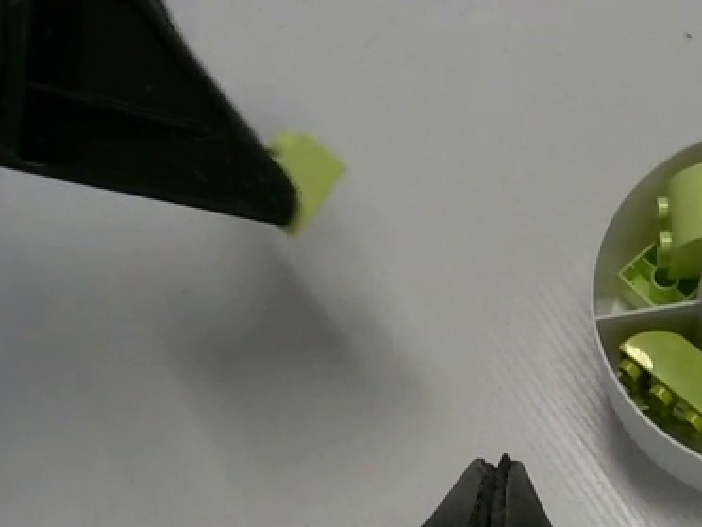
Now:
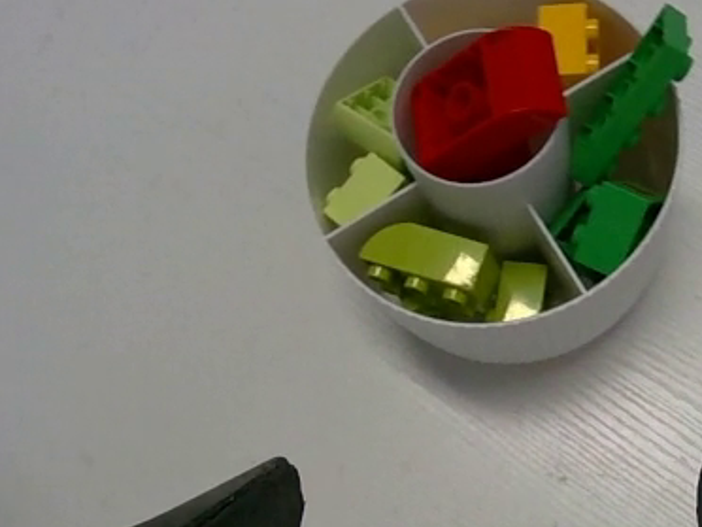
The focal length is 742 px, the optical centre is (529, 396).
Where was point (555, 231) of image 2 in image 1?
out of view
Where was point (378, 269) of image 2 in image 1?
[631, 364]
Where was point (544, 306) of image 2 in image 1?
out of view
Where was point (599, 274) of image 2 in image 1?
out of view
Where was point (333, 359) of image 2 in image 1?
[531, 415]
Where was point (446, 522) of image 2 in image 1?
out of view
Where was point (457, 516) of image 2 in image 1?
out of view
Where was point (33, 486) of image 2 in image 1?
[222, 423]
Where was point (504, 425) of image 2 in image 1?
out of view
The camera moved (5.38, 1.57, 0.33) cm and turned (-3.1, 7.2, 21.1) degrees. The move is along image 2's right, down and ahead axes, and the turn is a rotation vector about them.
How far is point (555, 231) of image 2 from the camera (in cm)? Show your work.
In image 1: out of view, so can't triangulate
Estimated depth ≈ 29.1 cm
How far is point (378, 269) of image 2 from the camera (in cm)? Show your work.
In image 1: (631, 364)
Lens distortion: small
With the camera's turn undone = (631, 364) rotated by (3.1, -7.2, -21.1) degrees = (514, 307)
Disparity in x = 514 - 378 = 136 px
Pixels from centre = 514 - 529 = -15 px
Depth = (focal length × move right - pixels from centre × move ahead) / disparity = (742 × 5.38 - (-15) × 0.33) / 136 = (3991.96 - (-4.95)) / 136 = 3996.91 / 136 = 29.4 cm
